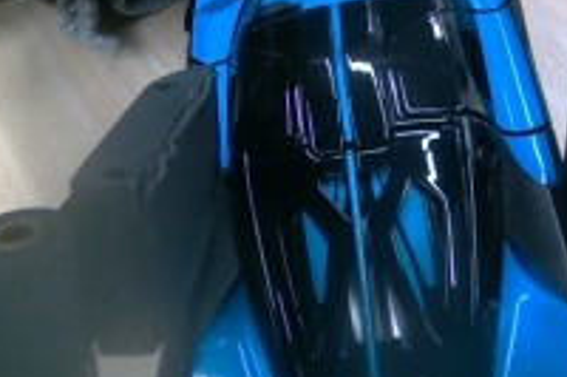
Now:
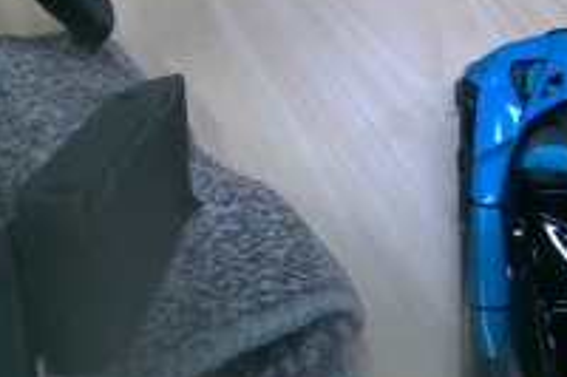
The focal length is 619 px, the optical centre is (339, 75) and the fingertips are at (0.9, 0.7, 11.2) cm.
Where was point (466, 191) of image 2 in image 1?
[189, 52]
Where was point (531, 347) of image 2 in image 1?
[243, 216]
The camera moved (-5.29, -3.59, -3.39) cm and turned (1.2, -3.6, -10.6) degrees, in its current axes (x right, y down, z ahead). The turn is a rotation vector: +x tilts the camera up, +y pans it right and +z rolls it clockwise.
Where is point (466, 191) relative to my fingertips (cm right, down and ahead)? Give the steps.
In image 1: (189, 52)
Lens distortion: small
Corrected for the turn = (189, 52) rotated by (-1.2, 3.6, 10.6) degrees = (235, 42)
Parallax in x = 235 − 466 = -231 px
Pixels from centre = 235 − 339 = -104 px
Depth = (focal length × move right − pixels from centre × move ahead) ÷ parallax = (619 × (-5.29) − (-104) × (-3.39)) ÷ (-231) = (-3274.51 − 352.56) ÷ (-231) = -3627.07 ÷ (-231) = 15.7 cm
Right of the camera = (x − centre x) × depth ÷ focal length = (466 − 339) × 15.7 ÷ 619 = 3.2 cm
Down from the camera = (y − centre y) × depth ÷ focal length = (191 − 75) × 15.7 ÷ 619 = 2.9 cm
From the fingertips = (right, down, depth) − fingertips = (3.2, 2.9, 15.7) − (0.9, 0.7, 11.2) = (2.3, 2.2, 4.5) cm
Would closing now pinch that exact spot? no
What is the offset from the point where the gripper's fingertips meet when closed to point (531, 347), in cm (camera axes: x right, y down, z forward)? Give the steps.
In image 1: (243, 216)
Lens distortion: small
Corrected for the turn = (243, 216) rotated by (-1.2, 3.6, 10.6) degrees = (257, 212)
Parallax in x = 257 − 531 = -274 px
Pixels from centre = 257 − 339 = -82 px
Depth = (focal length × move right − pixels from centre × move ahead) ÷ parallax = (619 × (-5.29) − (-82) × (-3.39)) ÷ (-274) = (-3274.51 − 277.98) ÷ (-274) = -3552.49 ÷ (-274) = 13.0 cm
Right of the camera = (x − centre x) × depth ÷ focal length = (531 − 339) × 13.0 ÷ 619 = 4.0 cm
Down from the camera = (y − centre y) × depth ÷ focal length = (347 − 75) × 13.0 ÷ 619 = 5.7 cm
From the fingertips = (right, down, depth) − fingertips = (4.0, 5.7, 13.0) − (0.9, 0.7, 11.2) = (3.1, 5.0, 1.8) cm
Would closing now pinch that exact spot? no
